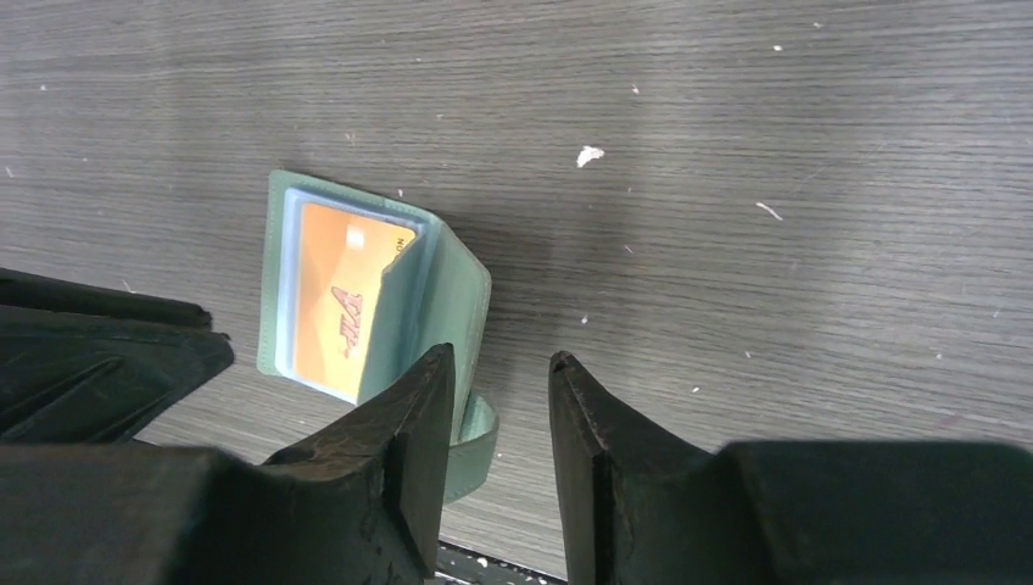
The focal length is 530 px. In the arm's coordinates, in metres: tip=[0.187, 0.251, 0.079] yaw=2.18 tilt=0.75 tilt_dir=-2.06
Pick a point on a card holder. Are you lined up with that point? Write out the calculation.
Card holder: at (374, 279)
Where the gripper would land if lowered straight down: (568, 310)
Error right in the image ≈ -0.081 m
Error up in the image ≈ 0.009 m
Image right, in the arm's axes = (cos(yaw), sin(yaw)) = (cos(2.18), sin(2.18)) = (-0.572, 0.820)
Image up, in the arm's axes = (-sin(yaw), cos(yaw)) = (-0.820, -0.572)
Move = error right · image right + error up · image up = -0.081 · (-0.572, 0.820) + 0.009 · (-0.820, -0.572) = (0.039, -0.072) m
New position = tip + move = (0.187, 0.251) + (0.039, -0.072) = (0.226, 0.179) m
Distance to move = √(0.039² + (-0.072)²) = 0.082 m
Lined up (within 0.02 m)? 0.082 ≥ 0.02, so no
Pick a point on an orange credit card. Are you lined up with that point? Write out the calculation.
Orange credit card: at (353, 244)
Where the gripper would land if lowered straight down: (568, 310)
Error right in the image ≈ -0.090 m
Error up in the image ≈ 0.024 m
Image right, in the arm's axes = (cos(yaw), sin(yaw)) = (cos(2.18), sin(2.18)) = (-0.572, 0.820)
Image up, in the arm's axes = (-sin(yaw), cos(yaw)) = (-0.820, -0.572)
Move = error right · image right + error up · image up = -0.090 · (-0.572, 0.820) + 0.024 · (-0.820, -0.572) = (0.032, -0.088) m
New position = tip + move = (0.187, 0.251) + (0.032, -0.088) = (0.219, 0.163) m
Distance to move = √(0.032² + (-0.088)²) = 0.094 m
Lined up (within 0.02 m)? 0.094 ≥ 0.02, so no
